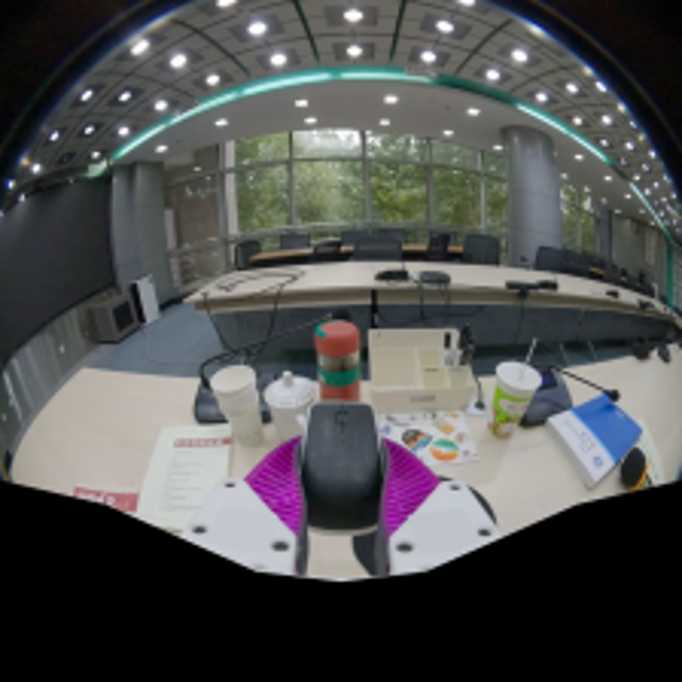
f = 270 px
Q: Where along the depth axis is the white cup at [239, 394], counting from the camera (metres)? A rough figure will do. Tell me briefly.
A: Close to 0.4 m.
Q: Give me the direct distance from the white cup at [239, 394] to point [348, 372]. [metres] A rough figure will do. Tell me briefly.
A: About 0.2 m, straight-line.
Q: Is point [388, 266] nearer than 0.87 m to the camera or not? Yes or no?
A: no
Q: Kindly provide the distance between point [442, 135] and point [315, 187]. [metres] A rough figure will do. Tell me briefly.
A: It's about 2.8 m.
